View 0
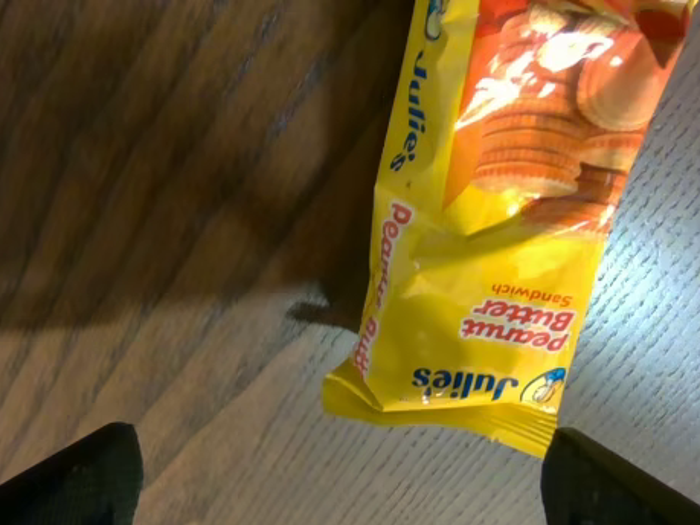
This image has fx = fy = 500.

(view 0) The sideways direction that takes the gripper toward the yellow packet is right.
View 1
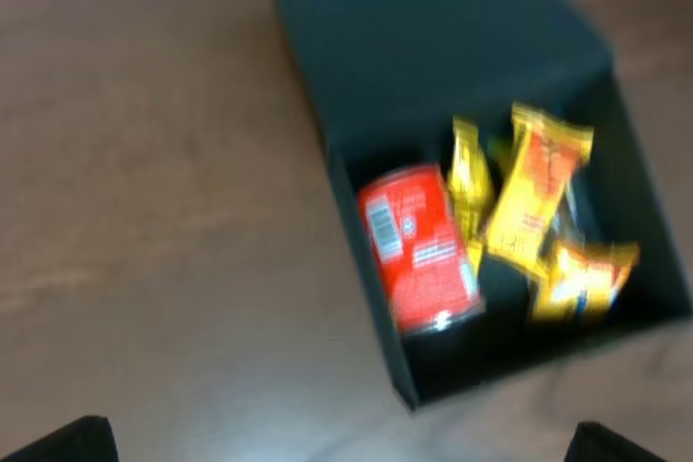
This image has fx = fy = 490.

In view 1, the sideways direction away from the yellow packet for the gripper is left.
